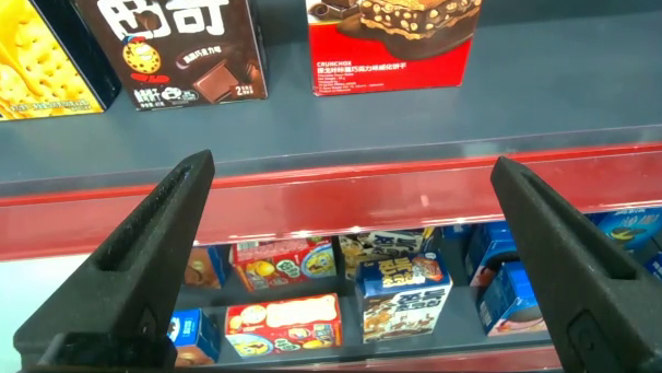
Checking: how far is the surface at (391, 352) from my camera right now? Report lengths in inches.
Approx. 20.1in

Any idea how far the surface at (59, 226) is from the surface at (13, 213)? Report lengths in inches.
Approx. 1.1in

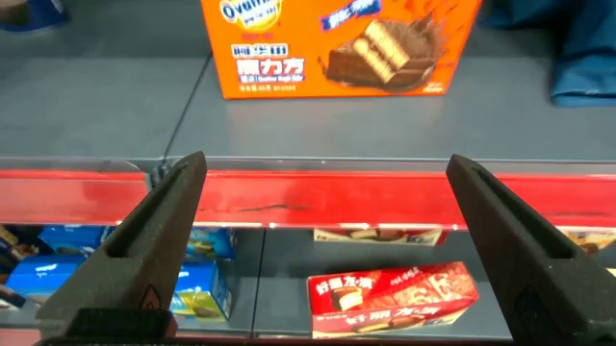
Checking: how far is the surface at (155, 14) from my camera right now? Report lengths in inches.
Approx. 14.9in

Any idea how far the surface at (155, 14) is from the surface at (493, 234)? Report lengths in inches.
Approx. 16.8in

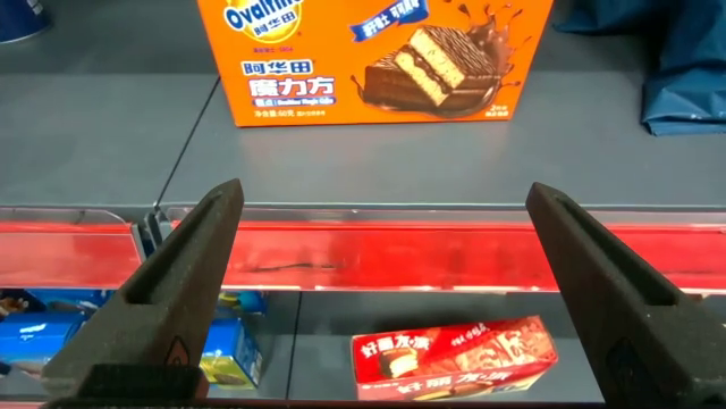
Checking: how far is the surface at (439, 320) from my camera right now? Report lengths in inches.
Approx. 23.2in

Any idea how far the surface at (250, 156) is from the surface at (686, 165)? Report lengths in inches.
Approx. 10.6in

